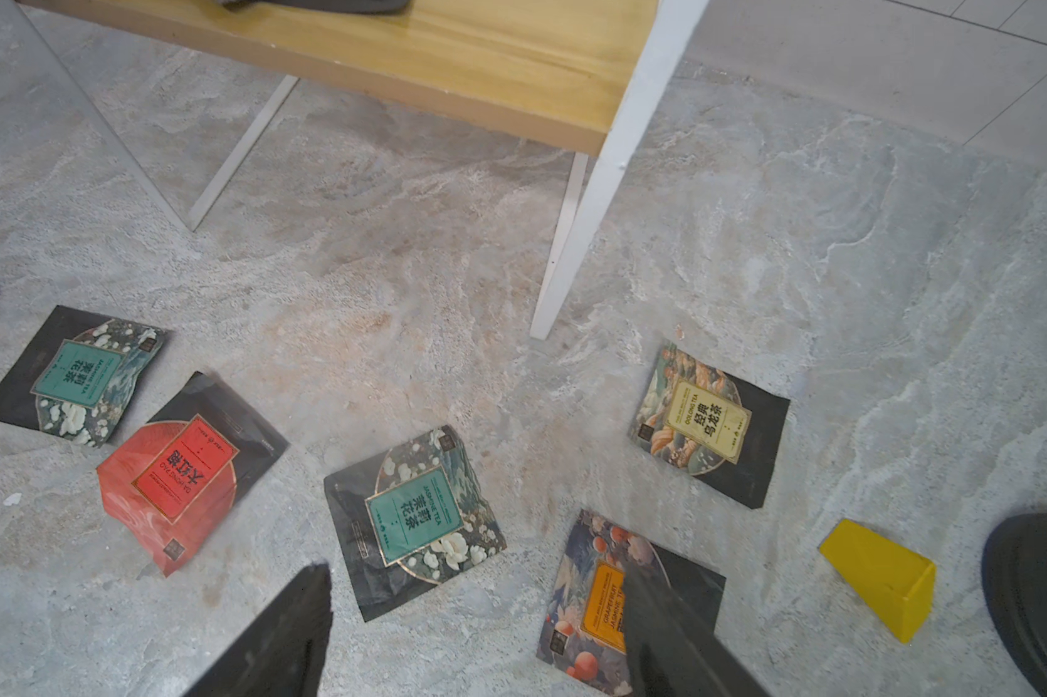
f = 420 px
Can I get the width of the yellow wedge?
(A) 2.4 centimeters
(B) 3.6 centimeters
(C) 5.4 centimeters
B
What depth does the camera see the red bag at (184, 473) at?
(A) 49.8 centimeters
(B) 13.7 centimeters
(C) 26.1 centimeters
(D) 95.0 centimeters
C
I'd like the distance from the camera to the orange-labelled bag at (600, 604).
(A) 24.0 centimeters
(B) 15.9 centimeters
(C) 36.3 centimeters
A
